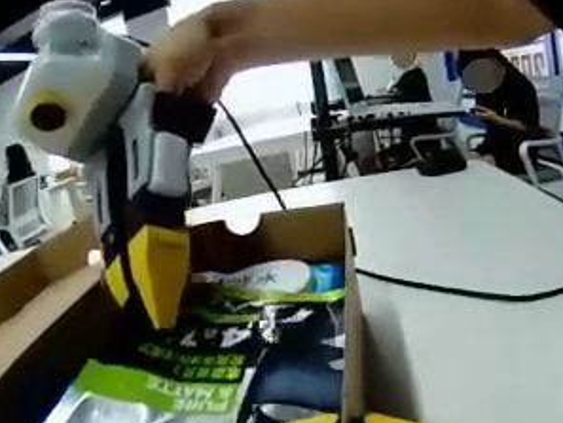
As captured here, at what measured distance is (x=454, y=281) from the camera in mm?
313

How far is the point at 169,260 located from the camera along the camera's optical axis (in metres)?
0.190

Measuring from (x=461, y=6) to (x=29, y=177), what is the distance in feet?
12.265

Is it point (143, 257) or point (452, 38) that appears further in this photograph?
point (452, 38)

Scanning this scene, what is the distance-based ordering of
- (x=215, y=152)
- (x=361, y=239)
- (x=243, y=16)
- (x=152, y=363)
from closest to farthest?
(x=152, y=363) → (x=243, y=16) → (x=361, y=239) → (x=215, y=152)

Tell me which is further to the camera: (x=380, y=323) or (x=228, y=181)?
(x=228, y=181)

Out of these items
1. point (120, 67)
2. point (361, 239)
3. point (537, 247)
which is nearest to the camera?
point (120, 67)

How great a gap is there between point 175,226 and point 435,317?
196mm

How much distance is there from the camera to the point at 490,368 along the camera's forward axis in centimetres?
20.3

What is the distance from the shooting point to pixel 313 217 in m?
0.281

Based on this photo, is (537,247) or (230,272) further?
(537,247)

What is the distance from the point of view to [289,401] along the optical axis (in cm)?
14.6

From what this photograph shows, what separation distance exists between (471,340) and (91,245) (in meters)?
0.326

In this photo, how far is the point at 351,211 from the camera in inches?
22.15

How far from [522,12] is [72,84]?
0.326 metres

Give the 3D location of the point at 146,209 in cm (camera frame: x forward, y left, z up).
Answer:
(19.3, 6.8, 0.2)

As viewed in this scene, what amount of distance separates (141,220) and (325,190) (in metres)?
0.553

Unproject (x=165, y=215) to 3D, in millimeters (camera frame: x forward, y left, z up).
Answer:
(197, 59, -1)

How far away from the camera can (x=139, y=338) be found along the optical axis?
0.196 m

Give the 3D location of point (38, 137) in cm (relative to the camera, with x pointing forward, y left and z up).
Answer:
(20.8, 14.8, 4.7)

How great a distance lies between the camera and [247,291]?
232mm

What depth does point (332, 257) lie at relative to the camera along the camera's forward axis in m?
0.284

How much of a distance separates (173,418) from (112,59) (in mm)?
187
